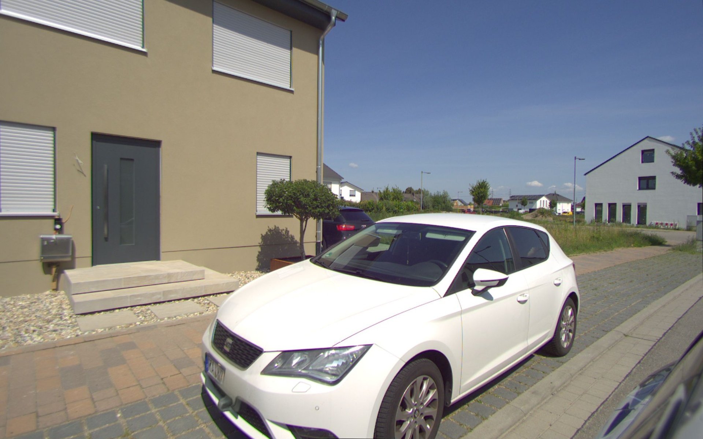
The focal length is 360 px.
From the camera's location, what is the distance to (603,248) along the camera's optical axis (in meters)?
14.8

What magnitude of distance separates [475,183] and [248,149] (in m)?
45.0

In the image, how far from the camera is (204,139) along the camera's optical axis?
7.33 metres

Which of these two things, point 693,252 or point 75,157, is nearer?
point 75,157

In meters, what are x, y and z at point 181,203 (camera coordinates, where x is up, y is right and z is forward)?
(0.22, -3.20, 7.05)

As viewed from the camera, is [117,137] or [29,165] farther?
[117,137]

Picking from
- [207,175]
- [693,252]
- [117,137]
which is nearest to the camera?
[117,137]

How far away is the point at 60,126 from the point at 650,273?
13.2 meters

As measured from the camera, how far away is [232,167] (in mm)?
7712

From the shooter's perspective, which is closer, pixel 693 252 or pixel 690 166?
pixel 693 252

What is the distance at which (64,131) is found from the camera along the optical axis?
5834 millimetres

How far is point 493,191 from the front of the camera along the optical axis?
48081 millimetres

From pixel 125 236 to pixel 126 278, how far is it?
4.90 ft

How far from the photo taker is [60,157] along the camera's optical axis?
19.1ft

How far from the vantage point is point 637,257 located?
1259cm

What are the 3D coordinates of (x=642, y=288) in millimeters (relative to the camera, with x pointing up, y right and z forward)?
(-1443, 6071, 7452)

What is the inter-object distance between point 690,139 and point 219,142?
72.6 feet

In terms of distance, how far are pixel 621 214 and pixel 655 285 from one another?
4137 centimetres

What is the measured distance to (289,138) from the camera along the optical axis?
8.65 meters

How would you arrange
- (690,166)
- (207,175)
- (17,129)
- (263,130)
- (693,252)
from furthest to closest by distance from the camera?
(690,166) → (693,252) → (263,130) → (207,175) → (17,129)

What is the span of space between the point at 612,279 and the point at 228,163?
8968mm

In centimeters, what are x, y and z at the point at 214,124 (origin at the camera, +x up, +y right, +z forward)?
(178, -271, 745)

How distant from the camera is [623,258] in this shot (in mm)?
12343
